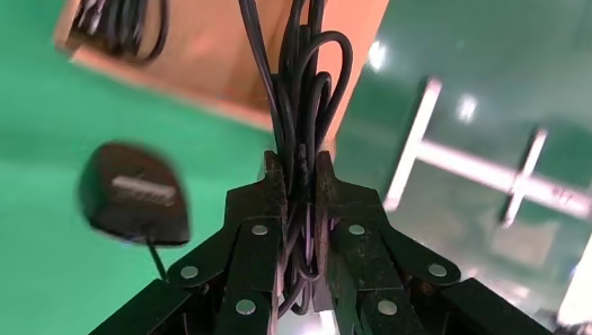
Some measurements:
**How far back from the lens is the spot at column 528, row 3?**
approx. 68.1 centimeters

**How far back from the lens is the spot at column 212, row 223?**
approx. 45.9 centimeters

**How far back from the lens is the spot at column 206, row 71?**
approx. 41.3 centimeters

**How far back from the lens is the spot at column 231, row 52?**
approx. 42.2 centimeters

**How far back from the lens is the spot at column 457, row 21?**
approx. 59.8 centimeters

